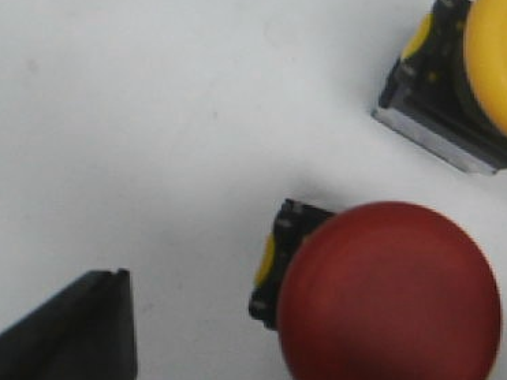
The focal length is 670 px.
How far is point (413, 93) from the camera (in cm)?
15.5
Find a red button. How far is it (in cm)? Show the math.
Position in the image: (388, 305)
Edges: (278, 319), (499, 319)
Apparent size = 499 − 278 = 221 px
True size ≈ 3.7 cm
Depth = focal length × true size ÷ apparent size = 670 × 3.7 ÷ 221 = 11.2 cm
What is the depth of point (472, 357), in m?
0.11
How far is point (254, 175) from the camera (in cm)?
18.3
